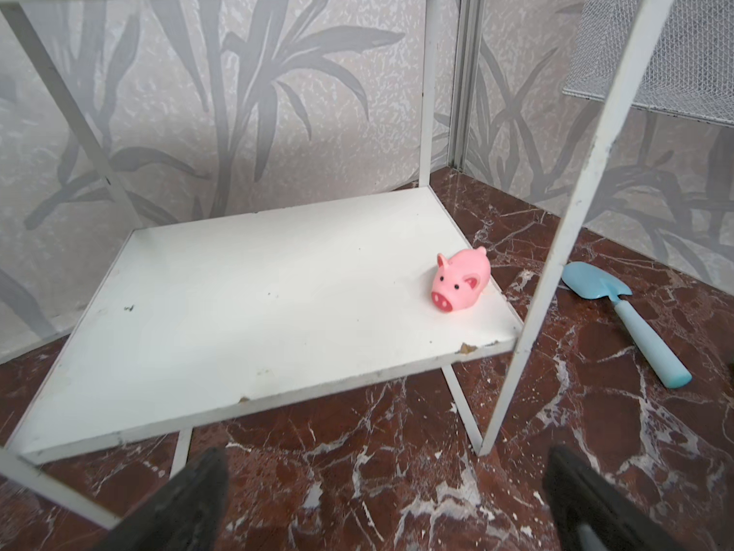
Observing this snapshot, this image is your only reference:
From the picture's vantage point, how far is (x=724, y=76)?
38.8cm

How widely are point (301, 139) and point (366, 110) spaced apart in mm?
139

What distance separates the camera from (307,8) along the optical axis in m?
0.487

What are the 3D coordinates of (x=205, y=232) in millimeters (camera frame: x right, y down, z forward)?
(-147, -37, 310)

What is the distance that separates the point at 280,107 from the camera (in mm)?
529

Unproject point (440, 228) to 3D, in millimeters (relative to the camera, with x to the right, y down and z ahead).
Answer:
(67, -39, 290)

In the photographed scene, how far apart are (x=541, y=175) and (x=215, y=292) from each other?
25.86 inches

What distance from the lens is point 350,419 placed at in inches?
13.48

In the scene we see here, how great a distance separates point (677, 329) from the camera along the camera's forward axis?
1.262 feet

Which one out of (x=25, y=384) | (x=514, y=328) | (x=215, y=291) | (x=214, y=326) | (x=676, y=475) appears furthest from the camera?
(x=25, y=384)

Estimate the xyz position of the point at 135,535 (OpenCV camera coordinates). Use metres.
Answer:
(-0.045, 0.047, 0.066)

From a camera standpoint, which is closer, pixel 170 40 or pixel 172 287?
pixel 172 287

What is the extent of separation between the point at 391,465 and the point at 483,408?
111mm

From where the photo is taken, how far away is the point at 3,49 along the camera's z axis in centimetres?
35.1

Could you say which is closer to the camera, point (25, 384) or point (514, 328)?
point (514, 328)

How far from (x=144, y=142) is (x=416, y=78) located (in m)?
0.489

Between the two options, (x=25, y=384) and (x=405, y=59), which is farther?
(x=405, y=59)

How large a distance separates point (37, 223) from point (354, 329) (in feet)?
1.505

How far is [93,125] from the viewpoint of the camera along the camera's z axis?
1.363ft

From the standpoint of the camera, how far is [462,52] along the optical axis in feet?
2.180

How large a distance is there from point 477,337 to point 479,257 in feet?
0.165

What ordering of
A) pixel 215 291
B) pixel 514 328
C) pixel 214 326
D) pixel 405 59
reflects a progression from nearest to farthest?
pixel 514 328, pixel 214 326, pixel 215 291, pixel 405 59

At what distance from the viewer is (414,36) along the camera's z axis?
1.990 feet
